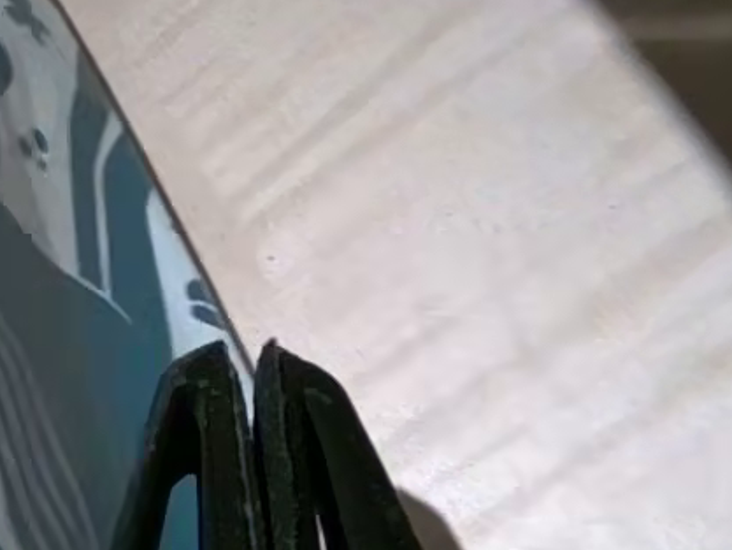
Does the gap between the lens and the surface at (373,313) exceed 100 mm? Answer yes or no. yes
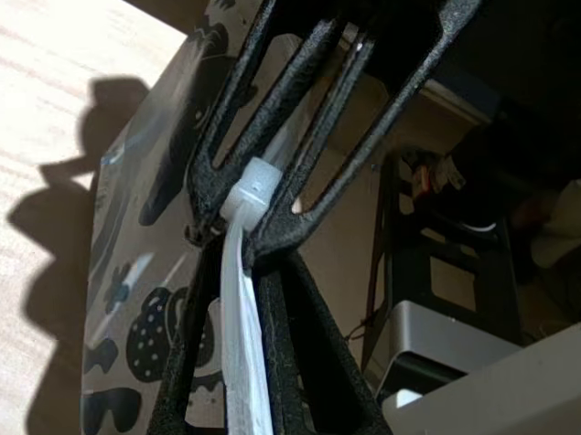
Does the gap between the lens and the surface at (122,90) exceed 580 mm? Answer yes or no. no
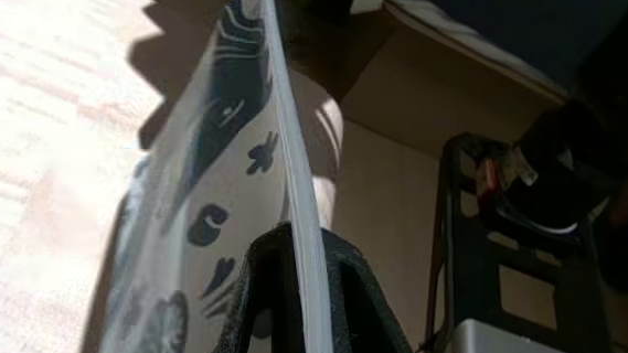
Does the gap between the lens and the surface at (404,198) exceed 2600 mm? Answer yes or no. no
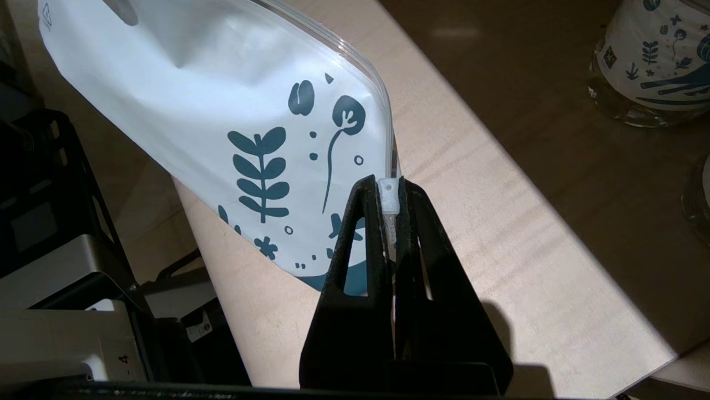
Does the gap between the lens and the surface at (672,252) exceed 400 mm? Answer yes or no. no
